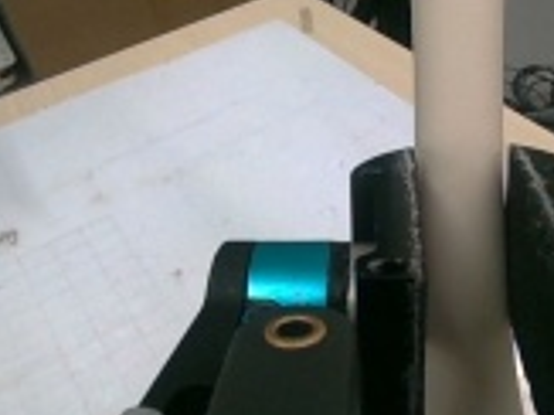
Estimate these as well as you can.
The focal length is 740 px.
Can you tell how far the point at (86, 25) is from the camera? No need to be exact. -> 209 centimetres
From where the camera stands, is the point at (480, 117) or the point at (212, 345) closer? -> The point at (212, 345)
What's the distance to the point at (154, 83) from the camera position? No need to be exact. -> 76 centimetres
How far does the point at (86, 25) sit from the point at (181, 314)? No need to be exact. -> 174 centimetres
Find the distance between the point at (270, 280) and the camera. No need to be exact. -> 8 centimetres
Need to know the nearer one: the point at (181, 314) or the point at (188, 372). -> The point at (188, 372)
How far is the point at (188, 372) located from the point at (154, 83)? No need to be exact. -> 70 centimetres
